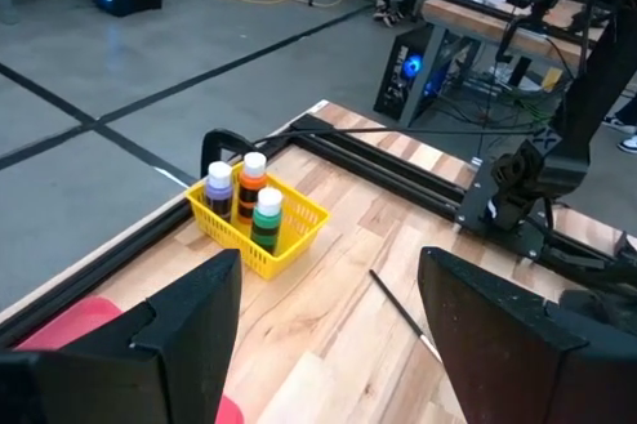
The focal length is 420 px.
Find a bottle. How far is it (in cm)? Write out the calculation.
Location: (268, 204)
Endpoints: (261, 247), (272, 188)
Size in pixels = √((272 − 261)² + (247 − 188)²) = 60 px
Real size ≈ 7.3 cm
Distance = focal length × real size / size in pixels = 420 × 7.3 / 60 = 51.1 cm
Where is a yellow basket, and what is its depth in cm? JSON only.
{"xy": [303, 213], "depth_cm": 56.0}
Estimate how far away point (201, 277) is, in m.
0.085
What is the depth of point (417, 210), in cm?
66.1
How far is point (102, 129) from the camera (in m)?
2.127
